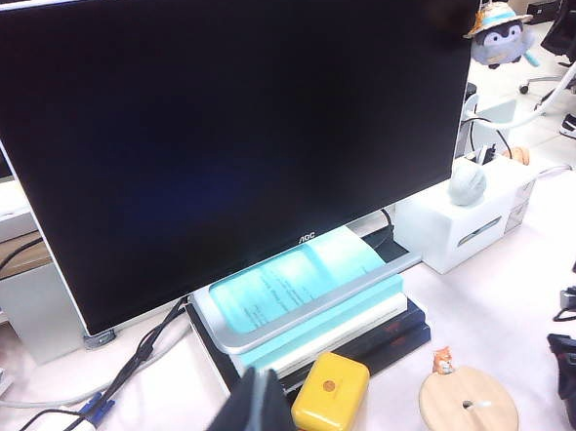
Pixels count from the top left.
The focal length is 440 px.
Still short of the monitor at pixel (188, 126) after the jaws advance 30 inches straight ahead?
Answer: No
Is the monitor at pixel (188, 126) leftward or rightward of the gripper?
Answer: Left
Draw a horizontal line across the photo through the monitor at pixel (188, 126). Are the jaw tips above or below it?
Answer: Below
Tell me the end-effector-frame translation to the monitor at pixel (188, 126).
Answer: 4.0 inches left, then 2.4 inches down, then 12.8 inches forward
